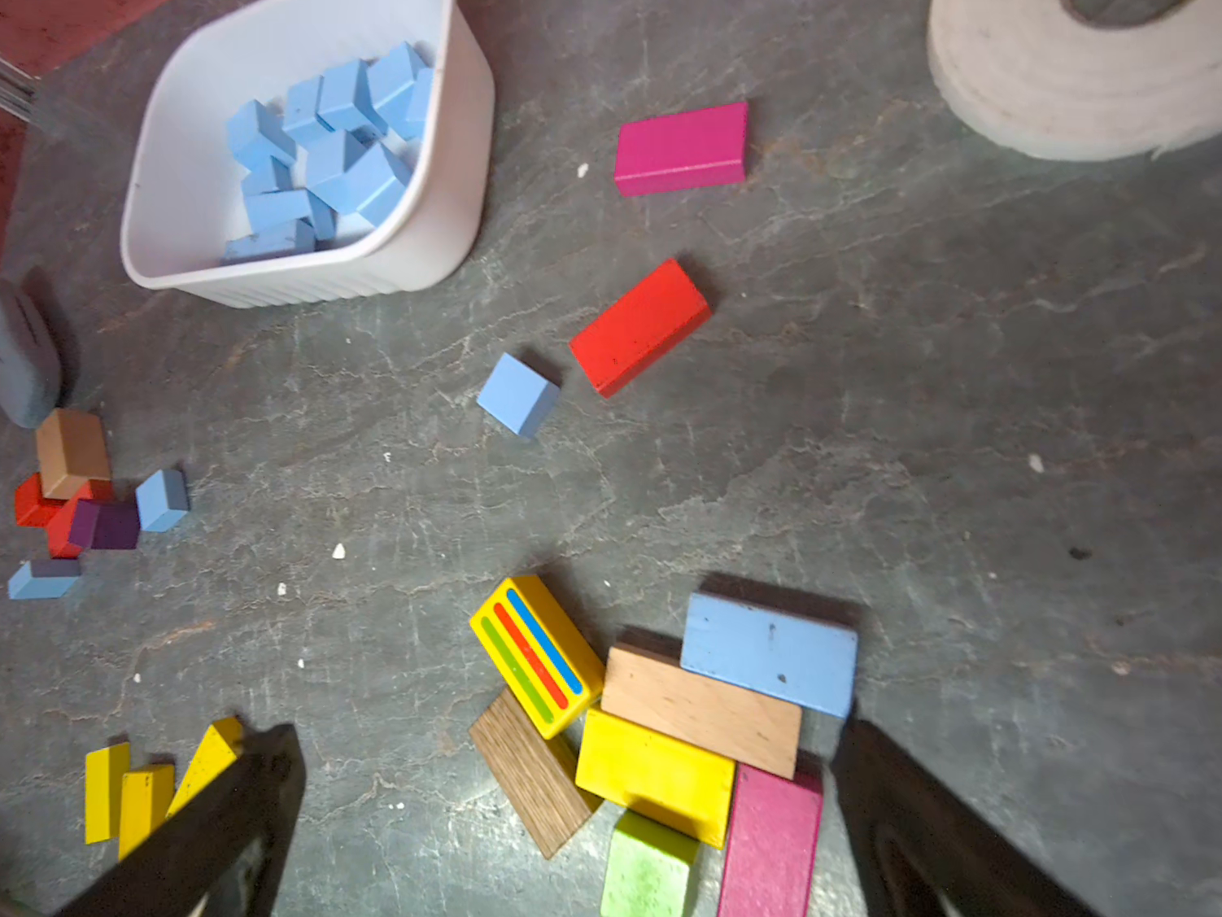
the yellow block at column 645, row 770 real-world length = 2.3 in
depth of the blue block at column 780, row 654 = 8.0 in
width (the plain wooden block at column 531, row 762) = 1.3 in
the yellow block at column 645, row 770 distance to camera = 8.5 in
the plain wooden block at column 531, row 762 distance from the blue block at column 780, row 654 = 4.4 in
